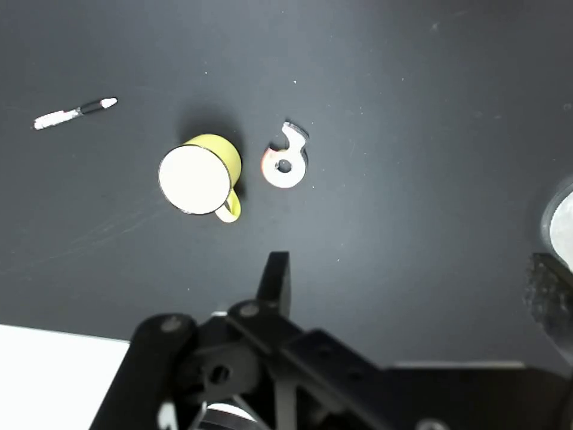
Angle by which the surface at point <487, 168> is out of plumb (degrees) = 90 degrees
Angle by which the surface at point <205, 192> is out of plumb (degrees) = 89 degrees
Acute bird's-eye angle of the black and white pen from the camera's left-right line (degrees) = 18 degrees
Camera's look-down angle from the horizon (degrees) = 65 degrees
